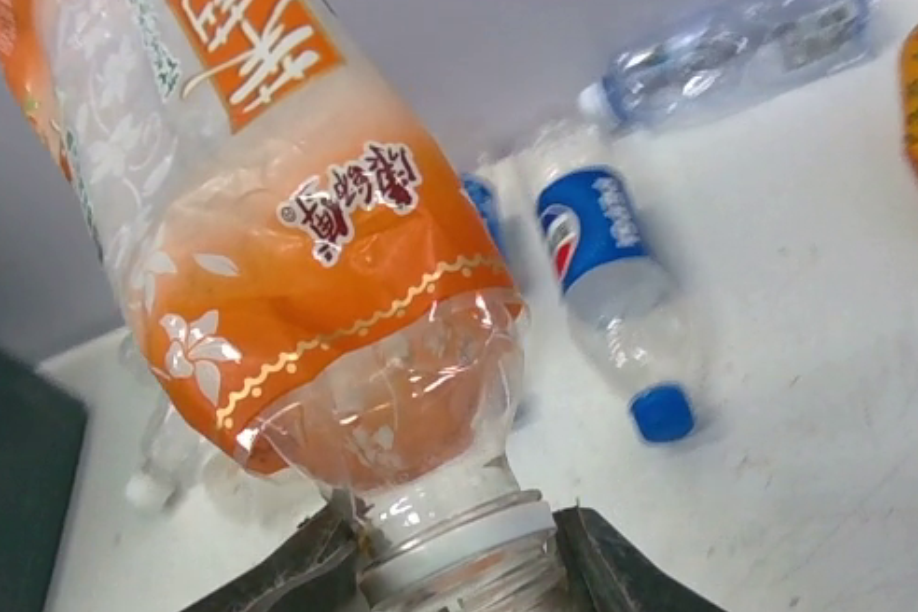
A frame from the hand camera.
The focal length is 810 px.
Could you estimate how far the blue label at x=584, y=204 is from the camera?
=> about 0.463 m
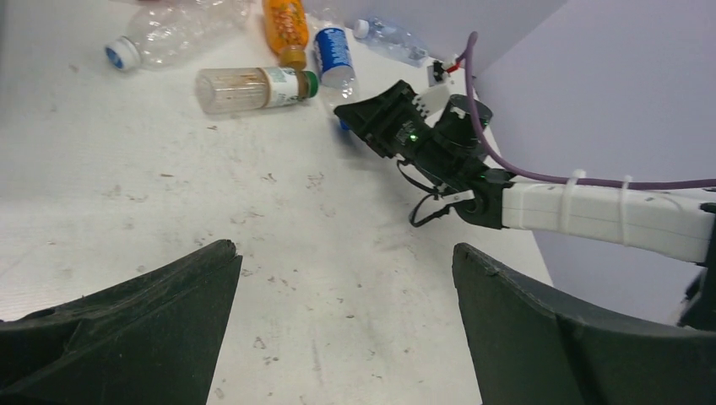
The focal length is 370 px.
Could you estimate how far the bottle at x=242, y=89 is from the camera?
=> about 0.459 m
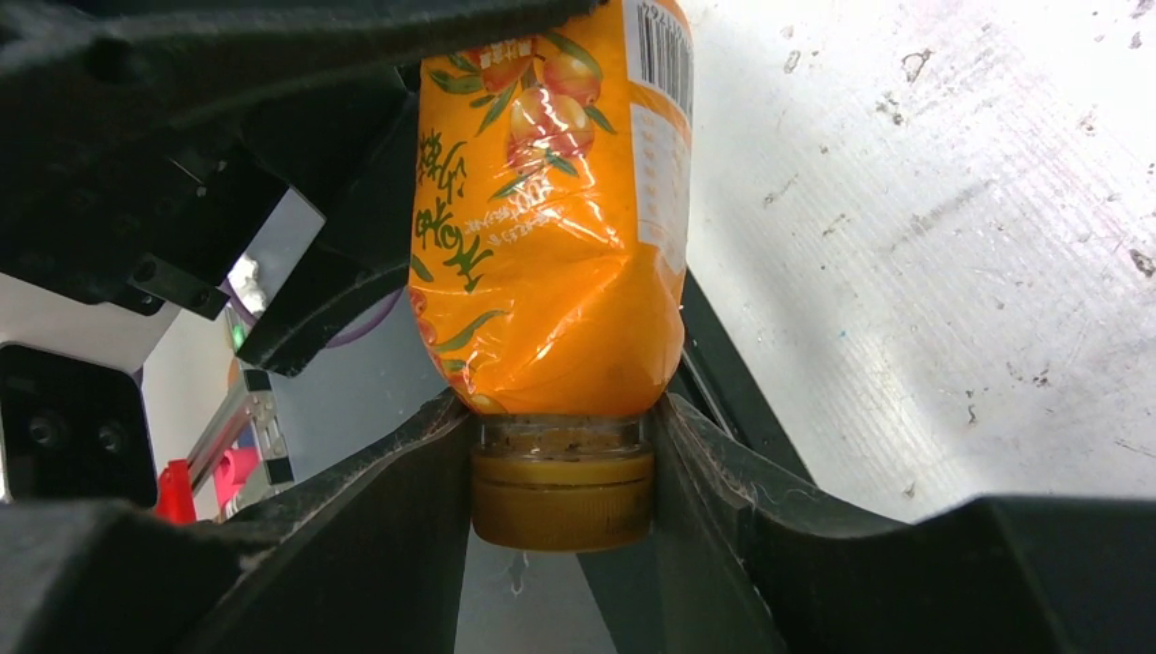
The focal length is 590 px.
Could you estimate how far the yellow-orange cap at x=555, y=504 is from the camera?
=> about 0.111 m
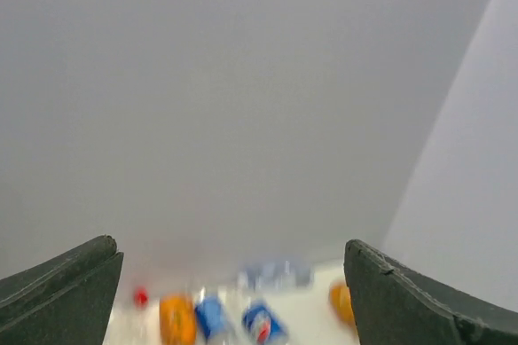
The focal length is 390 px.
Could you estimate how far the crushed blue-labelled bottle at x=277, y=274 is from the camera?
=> about 0.853 m
